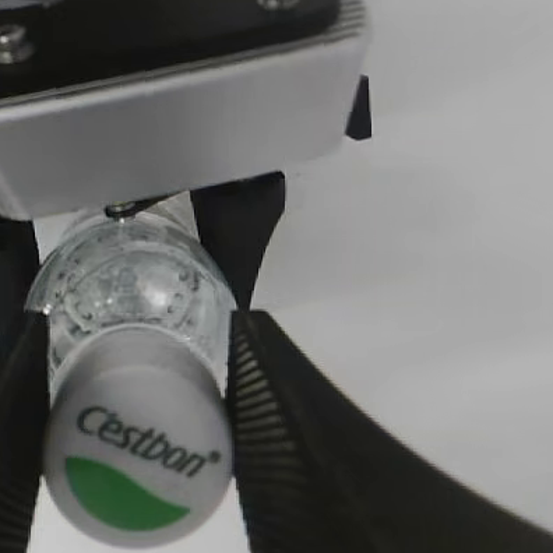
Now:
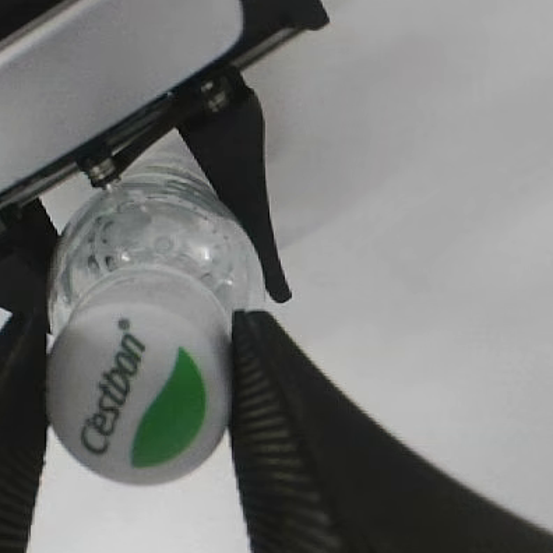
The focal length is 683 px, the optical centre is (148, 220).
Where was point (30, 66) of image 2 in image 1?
[138, 111]
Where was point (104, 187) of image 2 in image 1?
[116, 219]
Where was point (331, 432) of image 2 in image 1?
on the gripper
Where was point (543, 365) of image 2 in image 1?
hidden
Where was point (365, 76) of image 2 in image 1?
[372, 194]
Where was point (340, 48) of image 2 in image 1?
[358, 160]
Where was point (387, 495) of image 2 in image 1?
on the gripper
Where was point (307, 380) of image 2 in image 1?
on the gripper
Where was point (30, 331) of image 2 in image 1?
on the gripper
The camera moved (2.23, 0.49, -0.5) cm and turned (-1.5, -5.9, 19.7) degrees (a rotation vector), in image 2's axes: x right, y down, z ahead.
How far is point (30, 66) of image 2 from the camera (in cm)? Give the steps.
Same point in image 1: (138, 111)
Lens distortion: small
Corrected for the turn = (138, 111) rotated by (1.5, 5.9, -19.7) degrees = (168, 91)
Disparity in x = 168 − 30 = 138 px
Pixels from centre = 168 − 148 = 20 px
Depth = (focal length × move right − pixels from centre × move ahead) / disparity = (683 × 2.23 − 20 × (-0.5)) / 138 = (1523.09 − (-10)) / 138 = 1533.09 / 138 = 11.1 cm
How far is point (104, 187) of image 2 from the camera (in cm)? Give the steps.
Same point in image 1: (116, 219)
Lens distortion: small
Corrected for the turn = (116, 219) rotated by (1.5, 5.9, -19.7) degrees = (184, 200)
Disparity in x = 184 − 104 = 80 px
Pixels from centre = 184 − 148 = 36 px
Depth = (focal length × move right − pixels from centre × move ahead) / disparity = (683 × 2.23 − 36 × (-0.5)) / 80 = (1523.09 − (-18)) / 80 = 1541.09 / 80 = 19.3 cm
